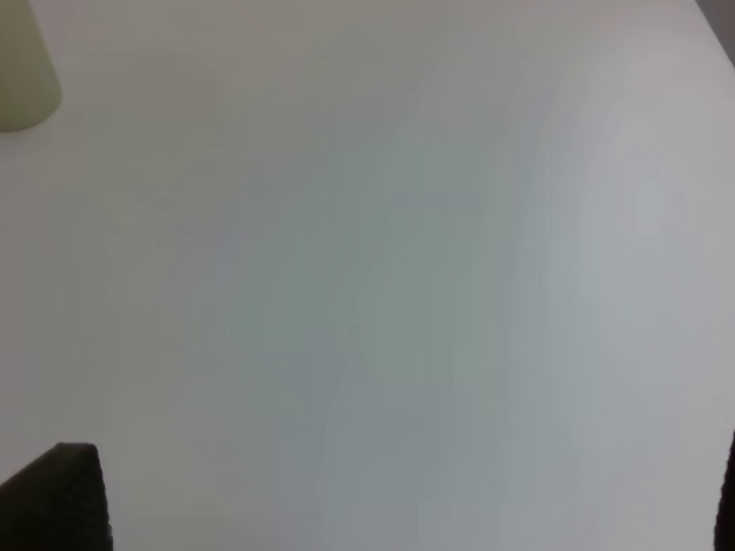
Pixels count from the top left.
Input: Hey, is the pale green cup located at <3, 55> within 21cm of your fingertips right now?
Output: No
